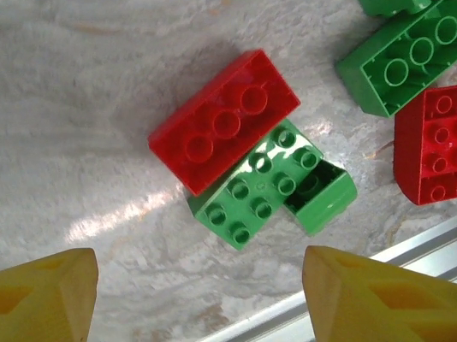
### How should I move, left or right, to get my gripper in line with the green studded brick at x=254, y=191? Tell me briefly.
The answer is right.

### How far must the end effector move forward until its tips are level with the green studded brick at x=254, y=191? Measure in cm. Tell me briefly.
Around 6.6 centimeters to go.

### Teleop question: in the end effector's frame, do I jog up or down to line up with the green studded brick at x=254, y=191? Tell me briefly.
Go down.

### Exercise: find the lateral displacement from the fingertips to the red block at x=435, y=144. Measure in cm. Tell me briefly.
12.4 centimeters right, approximately.

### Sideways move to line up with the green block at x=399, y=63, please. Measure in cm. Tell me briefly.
Maybe 9.6 centimeters right.

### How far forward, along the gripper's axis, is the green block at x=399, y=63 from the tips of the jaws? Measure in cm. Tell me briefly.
9.2 centimeters from the fingertips.

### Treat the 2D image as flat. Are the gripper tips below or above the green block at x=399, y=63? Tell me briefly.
The gripper tips appear below the green block at x=399, y=63 in the 2D image.

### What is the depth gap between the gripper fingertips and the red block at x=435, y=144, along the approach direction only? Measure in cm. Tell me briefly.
The red block at x=435, y=144 is 8.9 centimeters ahead.

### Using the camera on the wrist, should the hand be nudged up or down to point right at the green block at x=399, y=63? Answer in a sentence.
It has to go up to point at the green block at x=399, y=63.

